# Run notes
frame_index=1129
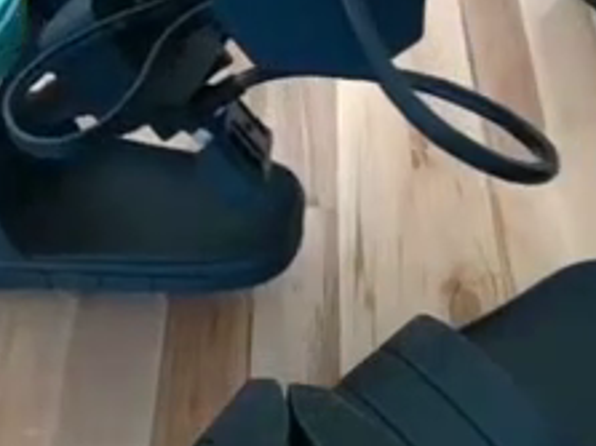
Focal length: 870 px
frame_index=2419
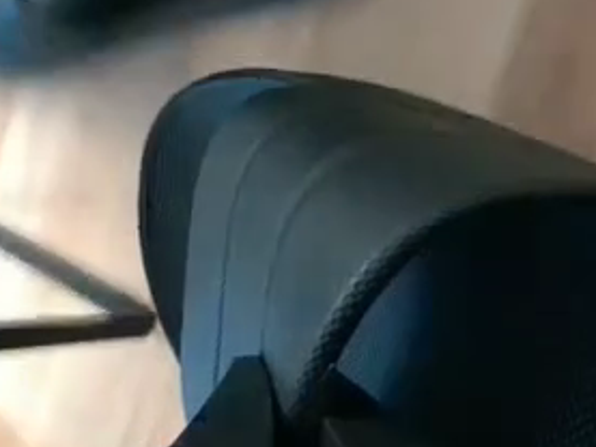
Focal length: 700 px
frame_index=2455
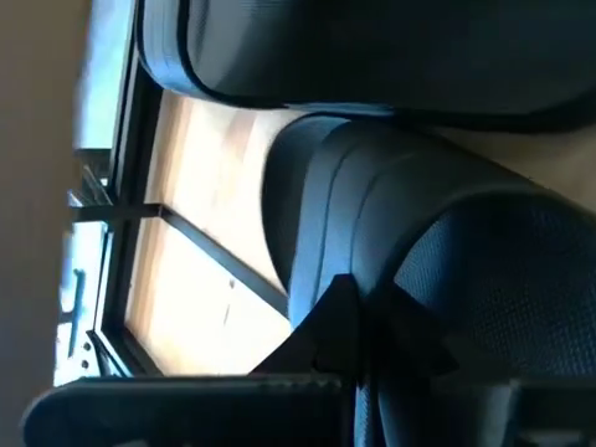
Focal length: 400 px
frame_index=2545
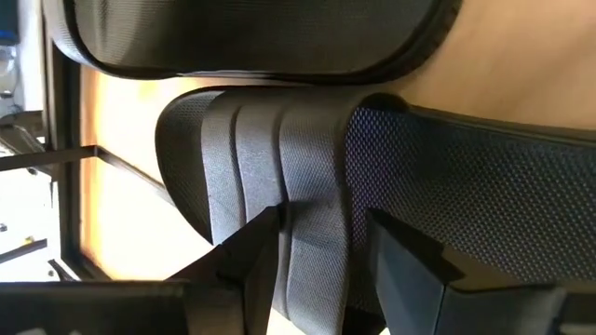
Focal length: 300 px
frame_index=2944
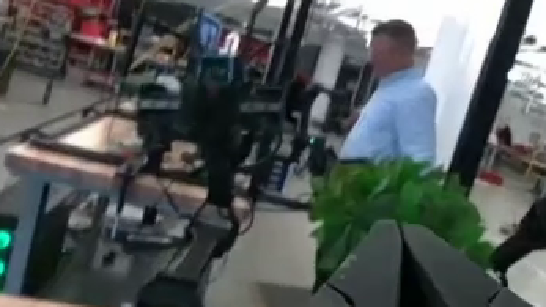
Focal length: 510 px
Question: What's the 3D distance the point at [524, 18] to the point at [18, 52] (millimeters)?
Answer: 5756 millimetres

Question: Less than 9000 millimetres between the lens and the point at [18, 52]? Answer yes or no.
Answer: Yes

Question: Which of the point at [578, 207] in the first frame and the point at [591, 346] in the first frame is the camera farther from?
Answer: The point at [578, 207] in the first frame

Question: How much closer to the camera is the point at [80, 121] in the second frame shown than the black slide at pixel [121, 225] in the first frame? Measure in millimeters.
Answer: 64 millimetres

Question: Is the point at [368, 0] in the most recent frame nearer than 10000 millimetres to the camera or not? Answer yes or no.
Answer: Yes

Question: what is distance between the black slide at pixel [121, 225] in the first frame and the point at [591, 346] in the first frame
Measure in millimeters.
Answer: 226 millimetres

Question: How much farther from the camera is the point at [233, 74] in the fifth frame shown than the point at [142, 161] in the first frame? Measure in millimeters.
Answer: 268 millimetres

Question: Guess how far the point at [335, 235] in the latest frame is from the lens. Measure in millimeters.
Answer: 580 millimetres

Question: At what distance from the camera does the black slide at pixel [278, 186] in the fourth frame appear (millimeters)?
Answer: 116 millimetres

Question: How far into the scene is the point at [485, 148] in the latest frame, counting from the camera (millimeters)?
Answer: 703 millimetres

